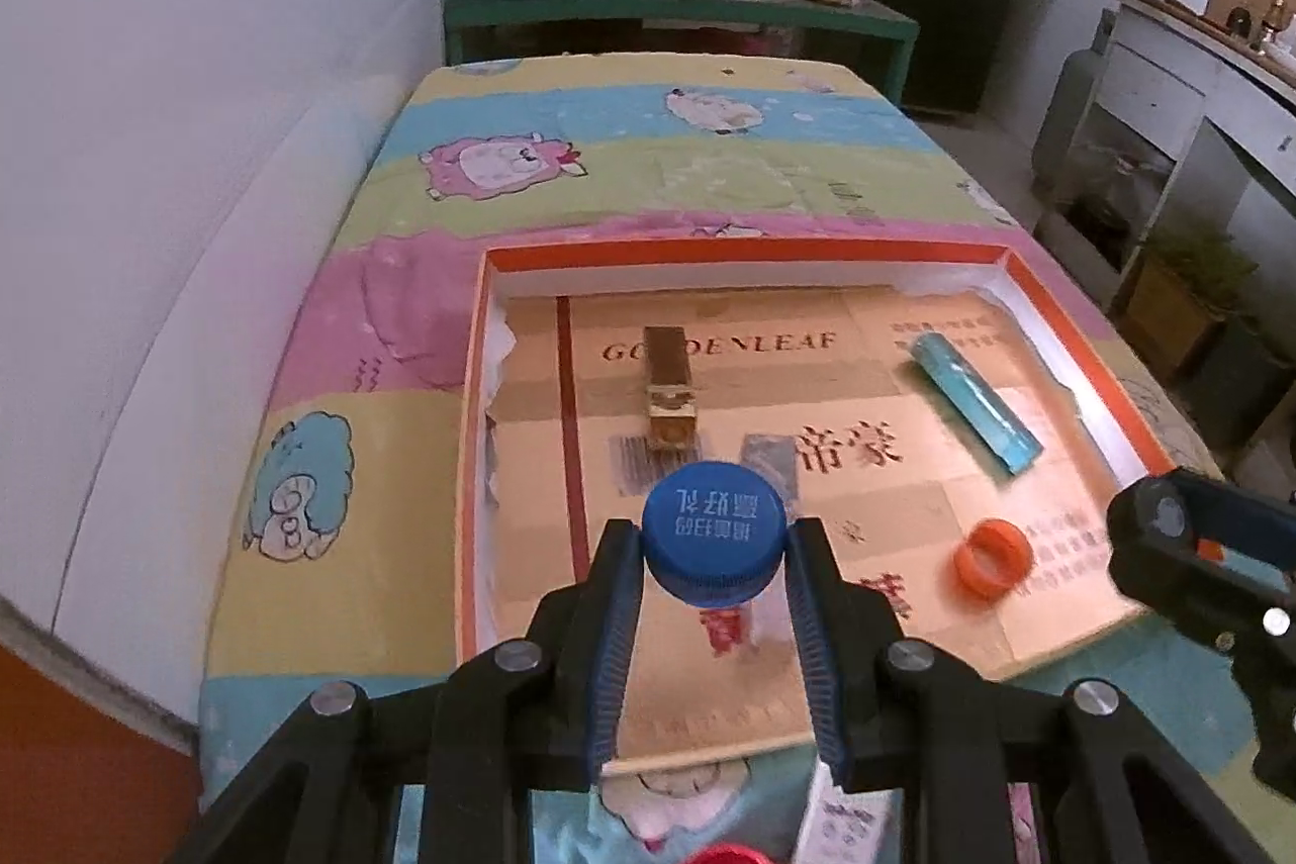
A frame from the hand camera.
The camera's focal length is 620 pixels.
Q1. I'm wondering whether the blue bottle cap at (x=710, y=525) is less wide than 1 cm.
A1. no

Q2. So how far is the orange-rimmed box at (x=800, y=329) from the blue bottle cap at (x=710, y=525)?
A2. Just about 20.3 cm.

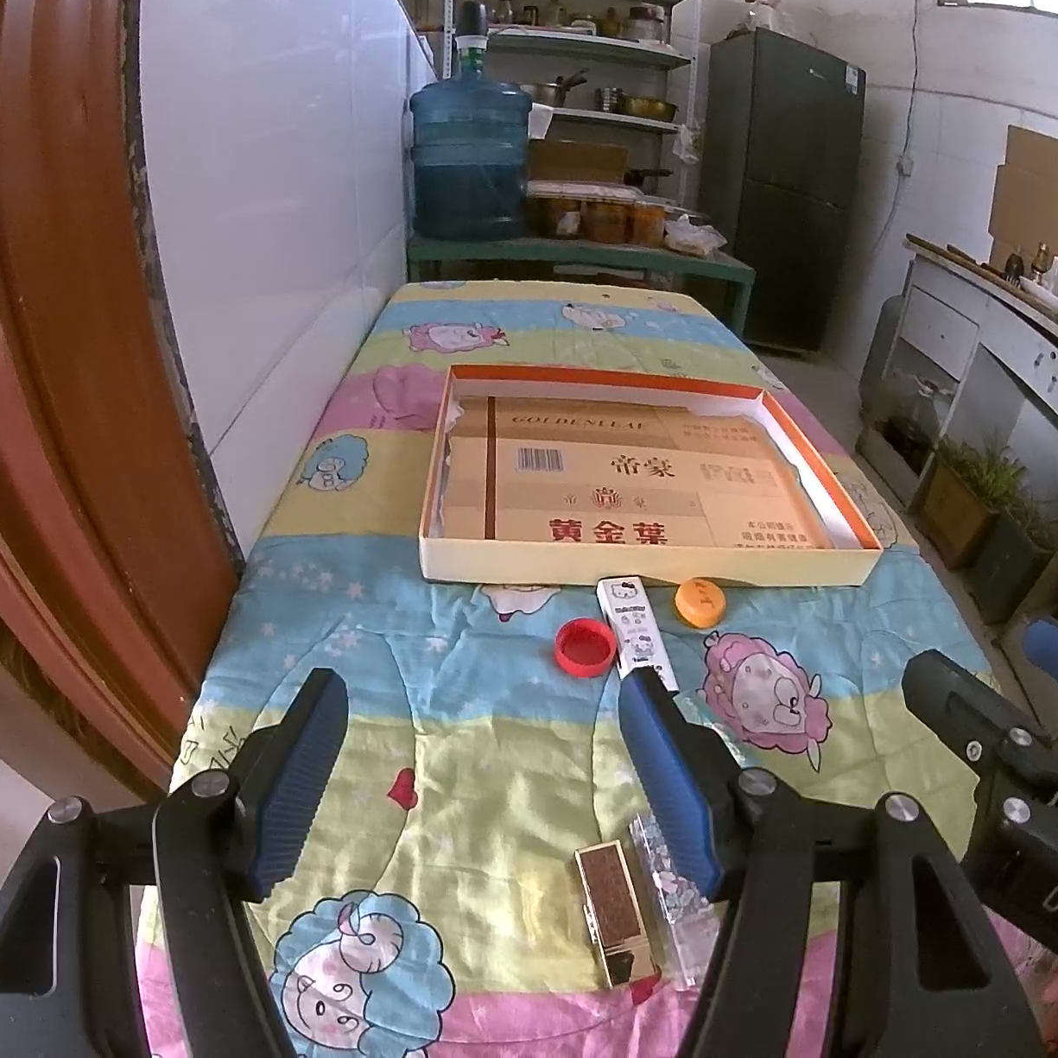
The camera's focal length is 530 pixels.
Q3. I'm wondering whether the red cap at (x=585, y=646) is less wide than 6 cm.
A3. yes

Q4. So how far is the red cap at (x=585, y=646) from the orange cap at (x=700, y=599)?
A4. Just about 7.2 cm.

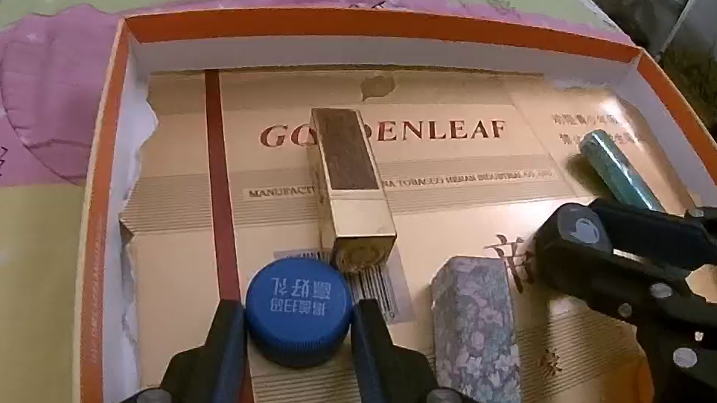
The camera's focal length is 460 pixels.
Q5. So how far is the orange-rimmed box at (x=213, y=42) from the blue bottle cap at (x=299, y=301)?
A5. Just about 12.1 cm.

